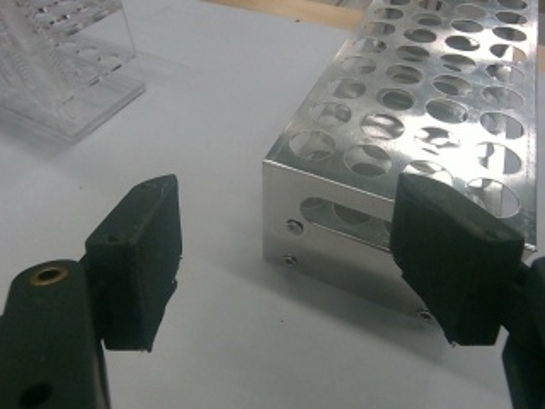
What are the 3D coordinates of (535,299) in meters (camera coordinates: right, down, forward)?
(0.045, 0.016, 0.065)

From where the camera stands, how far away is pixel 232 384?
0.16 meters

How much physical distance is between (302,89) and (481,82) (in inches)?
5.98

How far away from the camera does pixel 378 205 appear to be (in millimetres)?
141

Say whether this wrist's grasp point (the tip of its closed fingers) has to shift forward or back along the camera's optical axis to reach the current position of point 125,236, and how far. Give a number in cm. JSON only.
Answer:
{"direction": "back", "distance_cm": 4.1}

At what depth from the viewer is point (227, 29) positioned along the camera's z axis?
379 mm

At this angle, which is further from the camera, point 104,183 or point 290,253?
point 104,183

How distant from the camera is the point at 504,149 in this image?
0.512 feet

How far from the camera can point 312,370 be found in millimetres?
169

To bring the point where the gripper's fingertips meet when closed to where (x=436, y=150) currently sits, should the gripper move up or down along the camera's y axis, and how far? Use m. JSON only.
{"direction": "up", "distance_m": 0.029}

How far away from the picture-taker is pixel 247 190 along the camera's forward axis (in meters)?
0.24

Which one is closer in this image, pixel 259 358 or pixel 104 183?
pixel 259 358

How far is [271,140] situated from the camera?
0.884ft

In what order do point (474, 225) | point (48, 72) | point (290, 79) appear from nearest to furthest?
point (474, 225) → point (48, 72) → point (290, 79)

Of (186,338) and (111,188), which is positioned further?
(111,188)

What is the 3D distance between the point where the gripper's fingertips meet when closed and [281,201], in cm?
5.2

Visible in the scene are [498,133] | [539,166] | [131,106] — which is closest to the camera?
[498,133]

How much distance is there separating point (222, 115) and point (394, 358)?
0.676ft

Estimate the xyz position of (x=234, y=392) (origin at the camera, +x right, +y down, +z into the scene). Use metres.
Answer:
(-0.017, 0.083, 0.162)

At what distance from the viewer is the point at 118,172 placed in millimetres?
247

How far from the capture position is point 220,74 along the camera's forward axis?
32.6 cm

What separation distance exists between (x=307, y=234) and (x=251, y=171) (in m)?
0.09

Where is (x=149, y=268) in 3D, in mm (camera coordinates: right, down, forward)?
(-26, 13, 76)

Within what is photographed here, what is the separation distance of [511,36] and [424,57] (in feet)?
0.20

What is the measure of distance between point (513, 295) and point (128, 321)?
0.245ft

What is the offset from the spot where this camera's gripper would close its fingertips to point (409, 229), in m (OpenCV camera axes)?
(0.029, 0.000, -0.019)

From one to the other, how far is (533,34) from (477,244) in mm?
214
